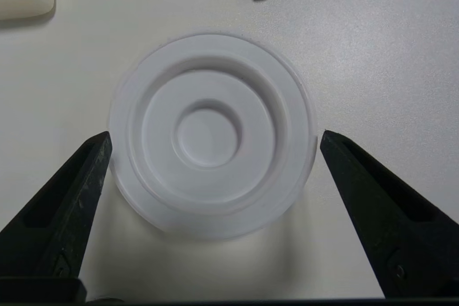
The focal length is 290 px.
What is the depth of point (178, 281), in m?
0.176
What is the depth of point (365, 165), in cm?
9.8
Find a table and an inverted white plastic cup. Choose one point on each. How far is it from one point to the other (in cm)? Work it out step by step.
Table: at (399, 52), depth ≈ 15.4 cm
Inverted white plastic cup: at (212, 137), depth ≈ 15.7 cm
Difference across the image ≈ 11.1 cm
Depth difference = 15.7 - 15.4 = 0.3 cm
Total distance = sqrt(difference across the image^2 + depth difference^2) = sqrt(11.1^2 + 0.3^2) = 11.1 cm
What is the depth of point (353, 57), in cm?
15.8
